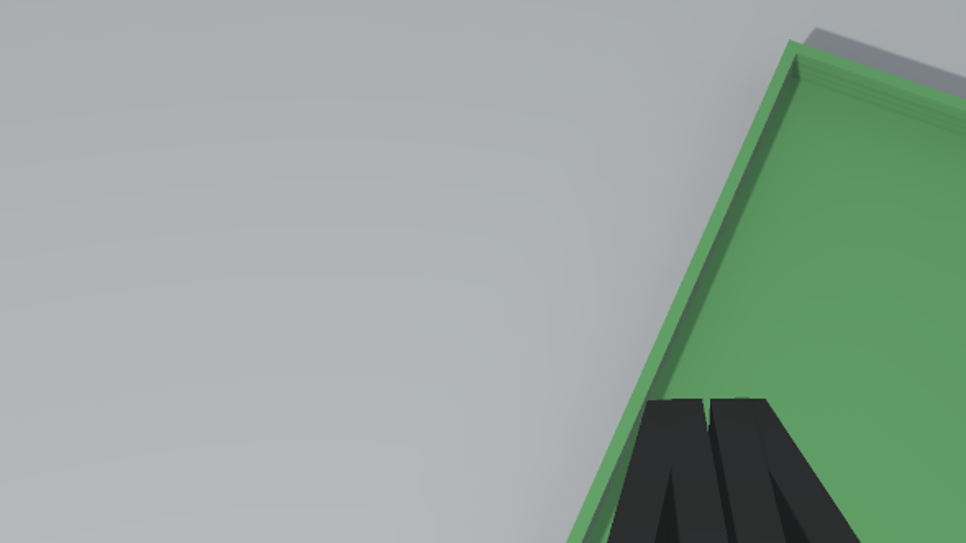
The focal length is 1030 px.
<question>The distance from the gripper fingertips to the point at 715,246 is what? Use m.</question>
<answer>The gap is 0.15 m.</answer>
